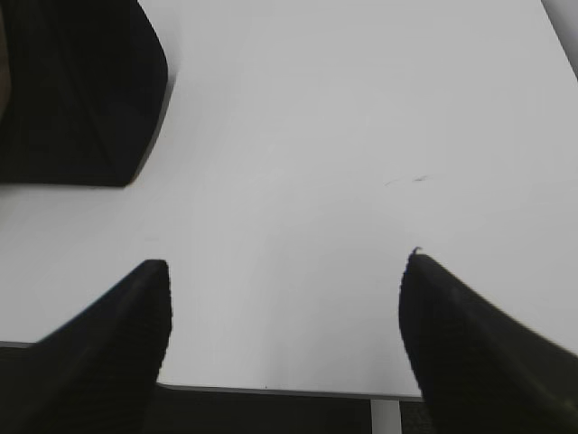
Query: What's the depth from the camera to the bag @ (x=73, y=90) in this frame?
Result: 31 cm
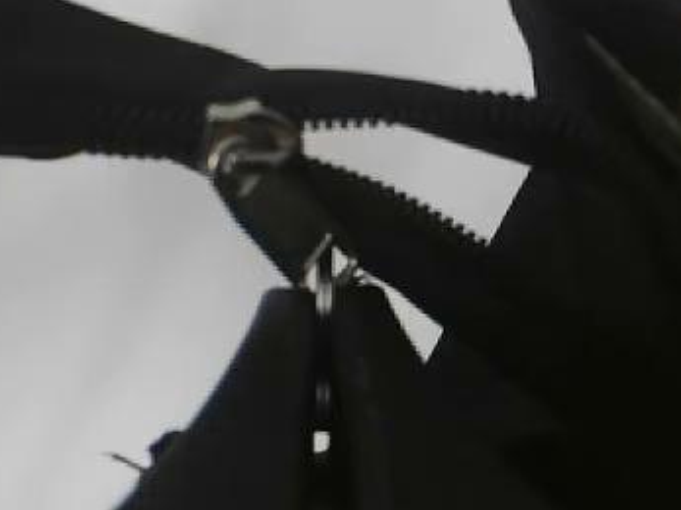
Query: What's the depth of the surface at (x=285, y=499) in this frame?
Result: 8 cm
